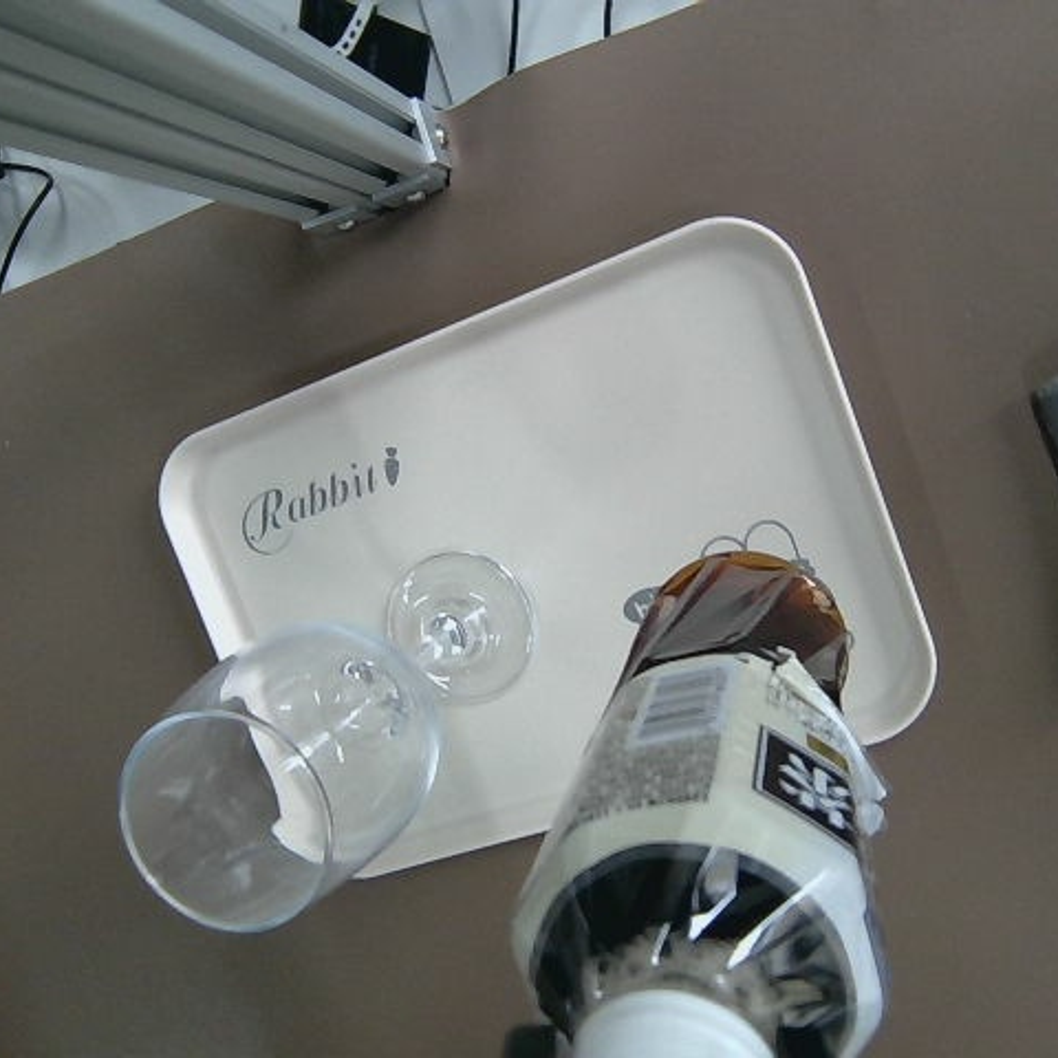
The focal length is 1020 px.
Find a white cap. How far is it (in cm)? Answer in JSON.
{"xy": [651, 1023], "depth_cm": 14.0}
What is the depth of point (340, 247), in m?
0.447
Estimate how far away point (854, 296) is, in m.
0.406
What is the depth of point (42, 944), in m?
0.543
